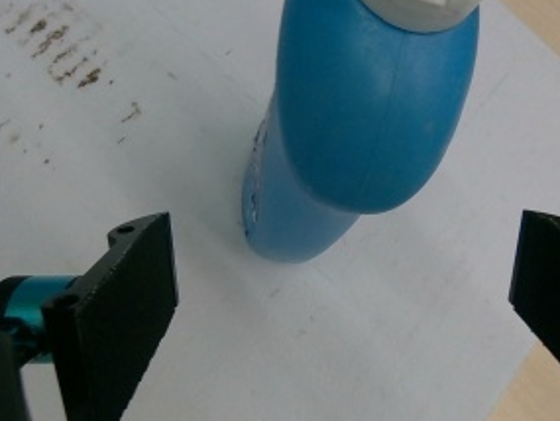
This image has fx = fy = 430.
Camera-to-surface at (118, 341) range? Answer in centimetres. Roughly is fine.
7
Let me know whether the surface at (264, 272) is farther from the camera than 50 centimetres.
no
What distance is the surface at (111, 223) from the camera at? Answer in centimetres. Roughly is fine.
24
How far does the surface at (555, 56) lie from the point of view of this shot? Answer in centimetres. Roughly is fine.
32
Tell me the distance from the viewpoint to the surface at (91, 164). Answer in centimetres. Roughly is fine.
25
